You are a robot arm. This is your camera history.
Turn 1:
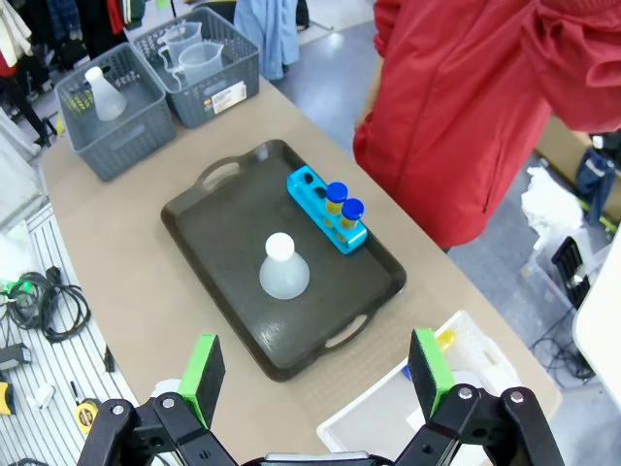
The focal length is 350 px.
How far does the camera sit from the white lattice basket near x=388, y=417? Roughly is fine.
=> 51 cm.
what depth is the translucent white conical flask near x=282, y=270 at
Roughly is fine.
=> 51 cm.
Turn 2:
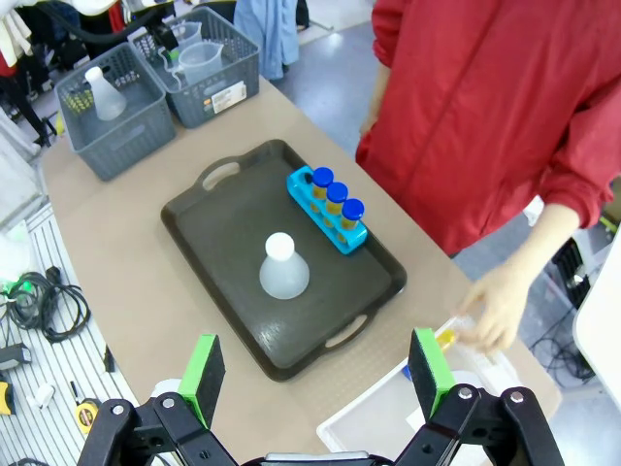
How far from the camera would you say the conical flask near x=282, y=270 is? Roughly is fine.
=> 51 cm.
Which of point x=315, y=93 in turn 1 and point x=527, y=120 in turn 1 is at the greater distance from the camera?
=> Point x=315, y=93 in turn 1.
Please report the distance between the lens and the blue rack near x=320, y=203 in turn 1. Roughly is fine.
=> 60 cm.
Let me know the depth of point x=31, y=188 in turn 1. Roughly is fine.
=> 160 cm.
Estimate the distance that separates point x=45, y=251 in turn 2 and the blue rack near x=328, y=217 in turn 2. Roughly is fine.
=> 76 cm.
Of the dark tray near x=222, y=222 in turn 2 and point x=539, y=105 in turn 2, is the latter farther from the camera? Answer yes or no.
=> No.
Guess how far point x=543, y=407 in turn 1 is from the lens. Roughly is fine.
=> 50 cm.
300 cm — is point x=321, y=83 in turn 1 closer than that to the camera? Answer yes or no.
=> Yes.
